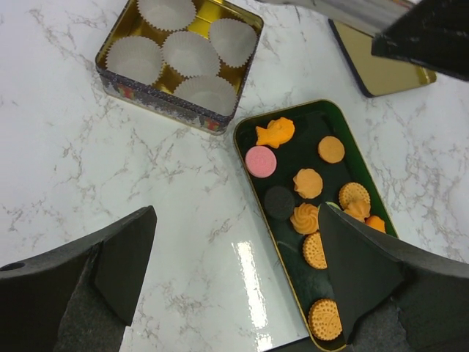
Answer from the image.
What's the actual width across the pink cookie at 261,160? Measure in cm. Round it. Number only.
4
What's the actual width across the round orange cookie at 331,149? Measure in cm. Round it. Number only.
4
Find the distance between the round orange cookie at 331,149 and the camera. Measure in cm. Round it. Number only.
43
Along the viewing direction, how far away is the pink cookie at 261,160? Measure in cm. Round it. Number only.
39
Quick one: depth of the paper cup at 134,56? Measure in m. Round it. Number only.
0.37
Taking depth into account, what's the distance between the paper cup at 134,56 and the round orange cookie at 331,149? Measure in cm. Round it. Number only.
30
